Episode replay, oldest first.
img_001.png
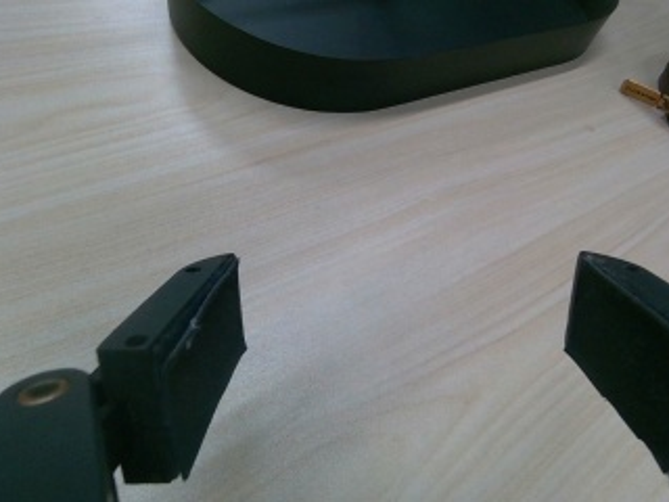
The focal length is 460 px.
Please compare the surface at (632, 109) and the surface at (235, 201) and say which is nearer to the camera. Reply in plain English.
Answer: Pretty sure it's the surface at (235, 201).
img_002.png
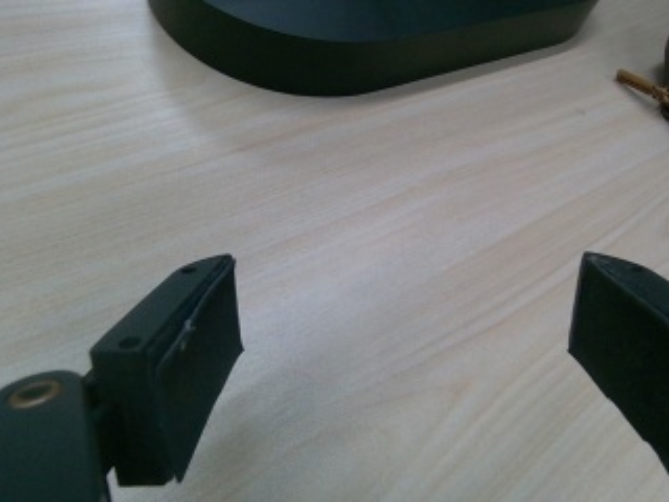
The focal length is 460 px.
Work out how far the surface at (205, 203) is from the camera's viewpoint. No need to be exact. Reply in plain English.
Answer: Roughly 168mm from the viewpoint.
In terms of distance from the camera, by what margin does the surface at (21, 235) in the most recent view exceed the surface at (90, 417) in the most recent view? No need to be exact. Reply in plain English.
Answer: It's 89mm farther away.
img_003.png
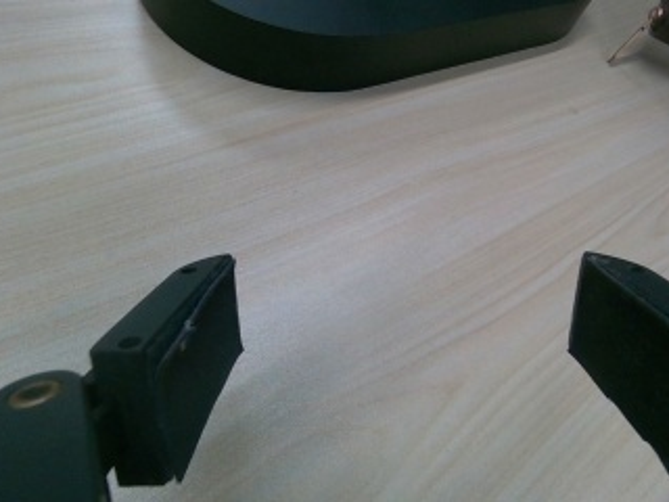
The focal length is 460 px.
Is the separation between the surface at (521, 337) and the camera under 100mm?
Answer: No.
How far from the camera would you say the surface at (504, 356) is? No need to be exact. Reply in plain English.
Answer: The camera is 158mm from the surface at (504, 356).
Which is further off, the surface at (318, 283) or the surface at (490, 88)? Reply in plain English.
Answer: That would be the surface at (490, 88).
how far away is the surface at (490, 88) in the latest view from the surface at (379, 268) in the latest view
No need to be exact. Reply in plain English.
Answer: Looks like 135mm.
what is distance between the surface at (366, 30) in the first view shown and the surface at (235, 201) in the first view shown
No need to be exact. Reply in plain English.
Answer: I get 144mm.
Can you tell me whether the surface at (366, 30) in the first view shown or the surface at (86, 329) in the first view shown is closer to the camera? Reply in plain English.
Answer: It looks like the surface at (86, 329) in the first view shown is nearer.
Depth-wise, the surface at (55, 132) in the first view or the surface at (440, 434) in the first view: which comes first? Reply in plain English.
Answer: It's the surface at (440, 434) in the first view.
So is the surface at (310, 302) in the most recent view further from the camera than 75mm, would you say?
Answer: Yes.
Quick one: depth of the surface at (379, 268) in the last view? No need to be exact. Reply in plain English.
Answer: Somewhere near 166mm.
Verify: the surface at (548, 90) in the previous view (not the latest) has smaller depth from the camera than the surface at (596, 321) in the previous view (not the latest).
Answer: No.
